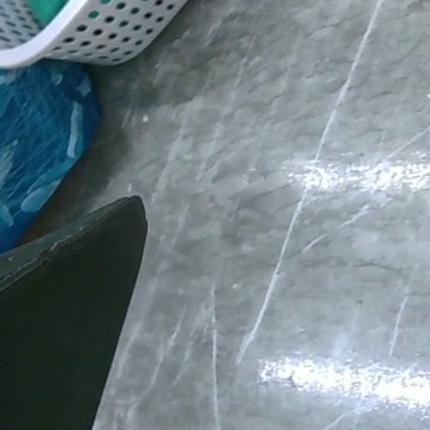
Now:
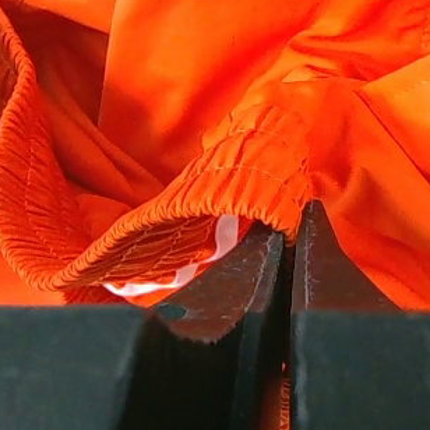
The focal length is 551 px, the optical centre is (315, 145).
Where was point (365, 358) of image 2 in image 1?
on the gripper
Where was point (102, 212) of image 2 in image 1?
hidden
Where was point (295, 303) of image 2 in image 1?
on the gripper
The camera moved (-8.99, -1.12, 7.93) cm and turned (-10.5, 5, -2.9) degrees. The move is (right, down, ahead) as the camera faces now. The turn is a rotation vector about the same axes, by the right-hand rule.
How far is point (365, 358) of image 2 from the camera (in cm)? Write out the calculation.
Same point in image 1: it moves with the camera, so can't triangulate
Estimated depth ≈ 3.2 cm
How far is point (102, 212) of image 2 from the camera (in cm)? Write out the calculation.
Same point in image 1: hidden, so can't triangulate
Estimated depth ≈ 20.5 cm
